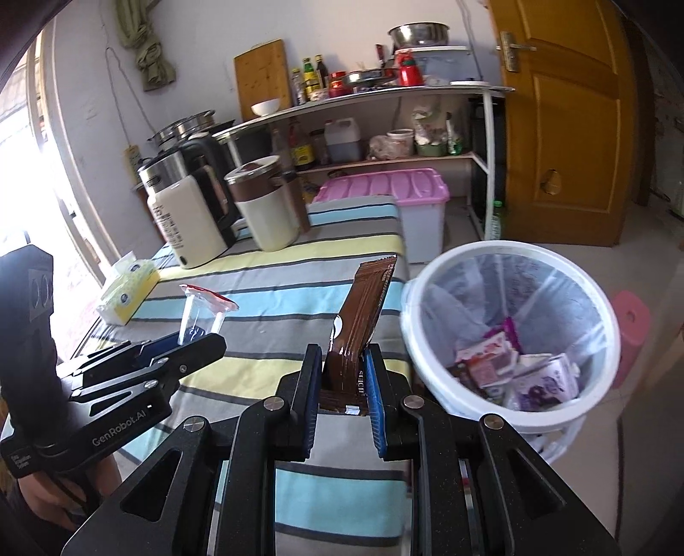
viewer distance to pixel (454, 297) = 320 millimeters.
pixel (323, 164) depth from viewpoint = 1222 millimeters.
true distance pixel (323, 164) to pixel (387, 116) = 419 millimeters.
pixel (151, 420) distance from pixel (308, 152) = 1313 millimeters.
pixel (230, 279) vs pixel (151, 420) depth delta = 296 millimeters.
range pixel (454, 297) to pixel (207, 253) = 418 millimeters.
pixel (207, 253)/pixel (308, 152) farther from lens = Pixel (308, 152).
pixel (387, 116) z-depth = 1112 millimeters.
